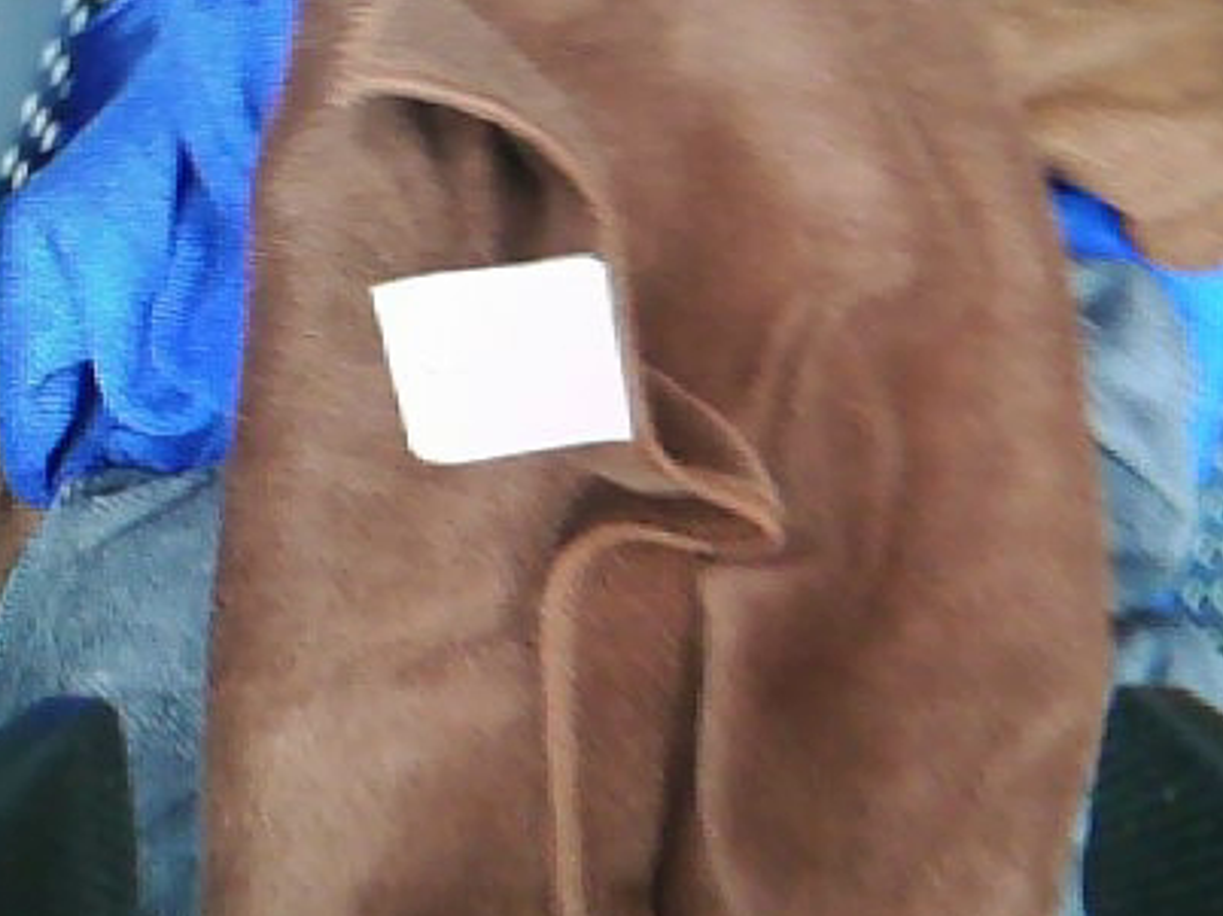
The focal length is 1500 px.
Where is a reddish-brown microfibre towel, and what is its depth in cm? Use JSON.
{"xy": [652, 768], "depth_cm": 25.1}
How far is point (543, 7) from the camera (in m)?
0.26
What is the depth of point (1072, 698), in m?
0.26
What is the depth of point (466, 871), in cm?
24.3
